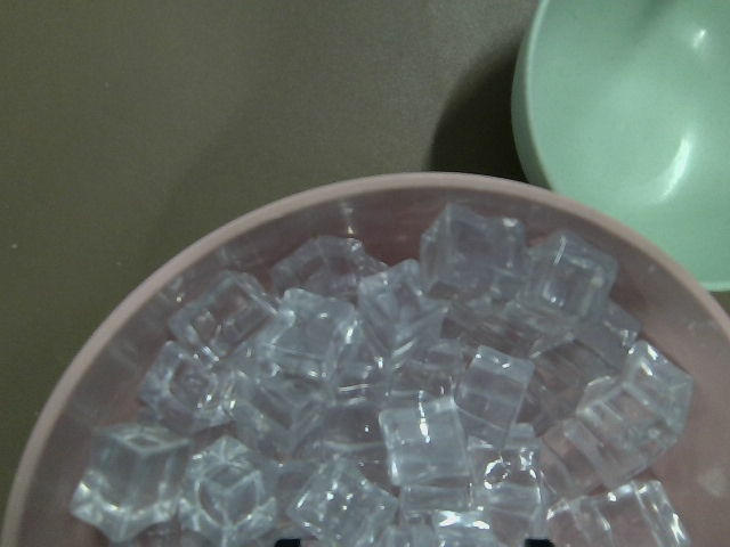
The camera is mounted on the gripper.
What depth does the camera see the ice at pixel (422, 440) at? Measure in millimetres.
Around 169 millimetres.
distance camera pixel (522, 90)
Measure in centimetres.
17.0 centimetres from the camera.
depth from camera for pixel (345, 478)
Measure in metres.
0.169 metres or so.
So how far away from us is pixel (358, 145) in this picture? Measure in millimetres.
Close to 219 millimetres.
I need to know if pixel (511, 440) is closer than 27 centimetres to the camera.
Yes
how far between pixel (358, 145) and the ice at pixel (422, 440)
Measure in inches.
Estimated: 4.7 inches.
